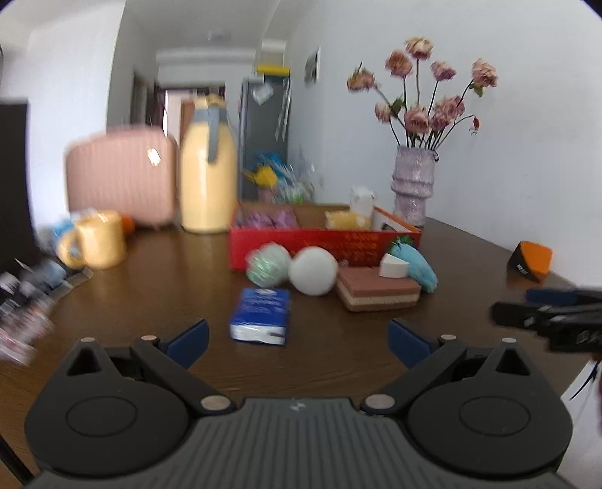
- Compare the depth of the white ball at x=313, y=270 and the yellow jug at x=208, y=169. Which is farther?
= yellow jug
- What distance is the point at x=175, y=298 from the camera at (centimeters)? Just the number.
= 34
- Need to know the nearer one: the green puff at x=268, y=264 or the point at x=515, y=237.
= green puff at x=268, y=264
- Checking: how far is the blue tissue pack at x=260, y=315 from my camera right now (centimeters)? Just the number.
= 28
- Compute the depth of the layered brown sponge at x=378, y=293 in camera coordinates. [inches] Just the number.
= 13
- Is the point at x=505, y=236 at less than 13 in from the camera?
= Nope
